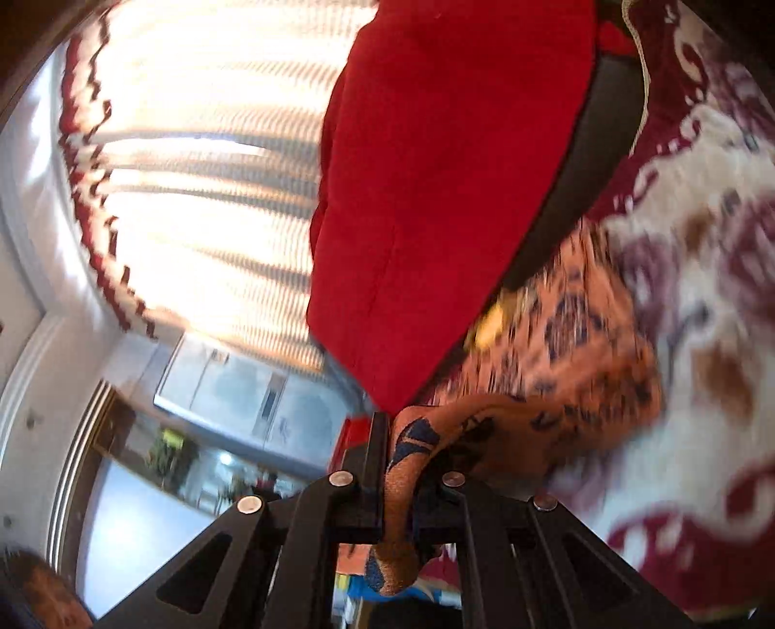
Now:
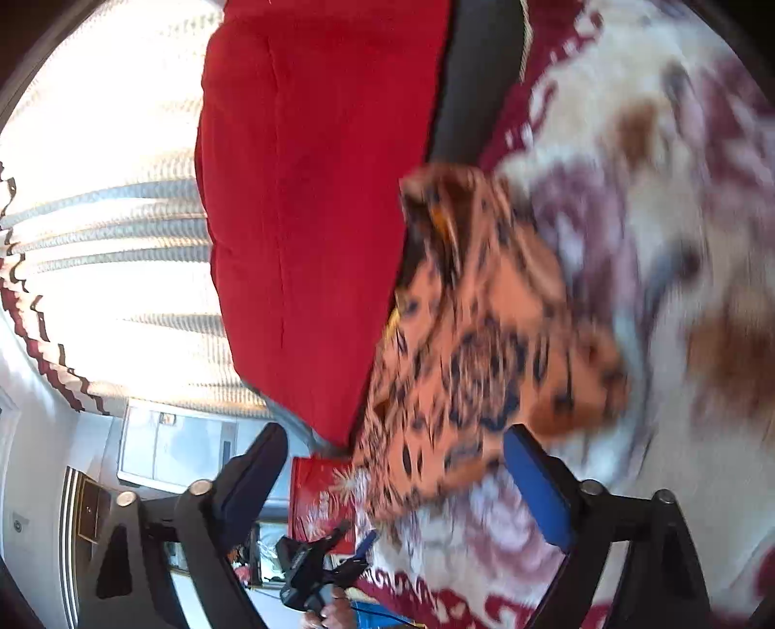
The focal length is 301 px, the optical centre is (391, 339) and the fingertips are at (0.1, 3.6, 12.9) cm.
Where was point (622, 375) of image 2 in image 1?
[656, 371]
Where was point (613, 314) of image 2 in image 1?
[657, 337]
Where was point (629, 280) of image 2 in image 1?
[670, 319]
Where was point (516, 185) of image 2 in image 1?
[614, 238]
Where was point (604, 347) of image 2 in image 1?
[647, 353]
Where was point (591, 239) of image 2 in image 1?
[655, 290]
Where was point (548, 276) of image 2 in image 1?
[622, 309]
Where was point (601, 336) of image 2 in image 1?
[647, 347]
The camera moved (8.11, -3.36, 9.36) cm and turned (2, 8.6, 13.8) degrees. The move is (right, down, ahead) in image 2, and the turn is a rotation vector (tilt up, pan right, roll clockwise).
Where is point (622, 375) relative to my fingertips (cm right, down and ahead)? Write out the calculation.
In image 1: (656, 371)
Lens distortion: too large to triangulate
Estimated depth ≈ 11.3 cm
Right of the camera ≈ 11.2 cm
Down from the camera ≈ 1.7 cm
Offset = (right, down, depth) − fingertips = (11.2, 1.7, 11.3) − (0.1, 3.6, 12.9) = (11.1, -1.9, -1.6) cm
Between the fingers? no
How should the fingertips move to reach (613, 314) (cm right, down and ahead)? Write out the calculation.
In image 1: (657, 337)
Lens distortion: too large to triangulate
Estimated depth ≈ 12.9 cm
Right of the camera ≈ 12.0 cm
Down from the camera ≈ -1.4 cm
Offset = (right, down, depth) − fingertips = (12.0, -1.4, 12.9) − (0.1, 3.6, 12.9) = (11.9, -5.0, 0.0) cm
Between the fingers? no
